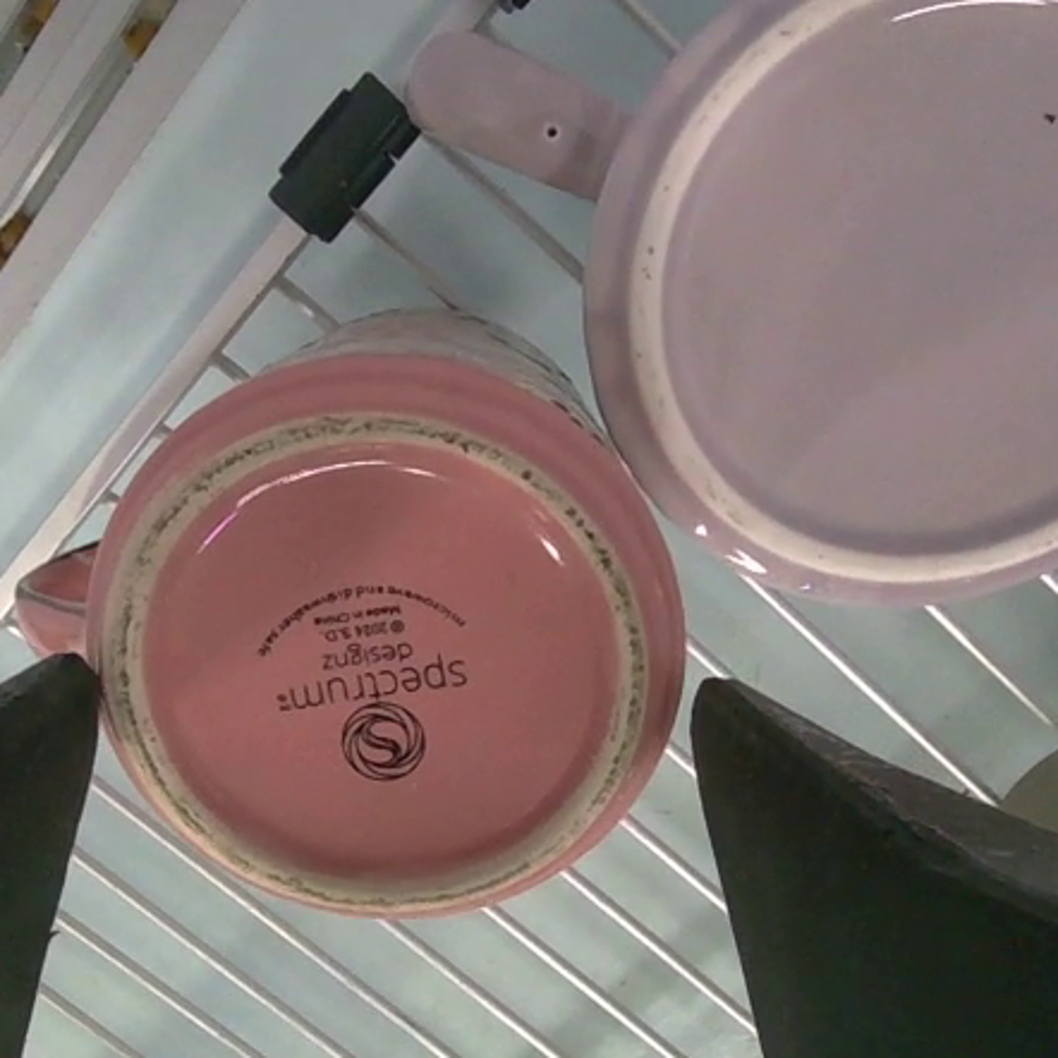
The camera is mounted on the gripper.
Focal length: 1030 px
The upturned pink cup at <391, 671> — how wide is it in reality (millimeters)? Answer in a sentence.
It measures about 81 millimetres.
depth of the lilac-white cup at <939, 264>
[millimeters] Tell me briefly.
Roughly 149 millimetres from the viewpoint.
